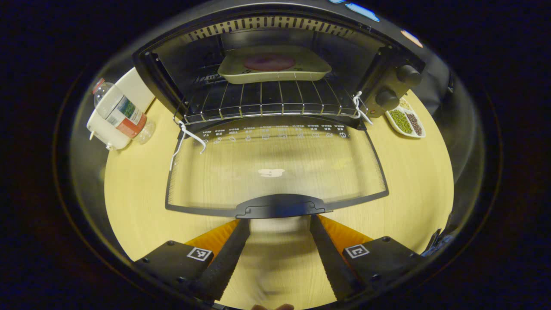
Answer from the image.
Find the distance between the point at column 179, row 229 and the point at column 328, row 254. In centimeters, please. Roughly 20.0 cm.
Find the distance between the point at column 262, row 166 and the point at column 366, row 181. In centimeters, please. Roughly 15.5 cm.
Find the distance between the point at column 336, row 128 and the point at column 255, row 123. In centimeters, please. Roughly 12.9 cm.
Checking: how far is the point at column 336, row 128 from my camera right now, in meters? Roughly 0.200 m.
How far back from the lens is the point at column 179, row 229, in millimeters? Roughly 142 mm.
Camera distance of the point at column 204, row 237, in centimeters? Roughly 8.9 cm.
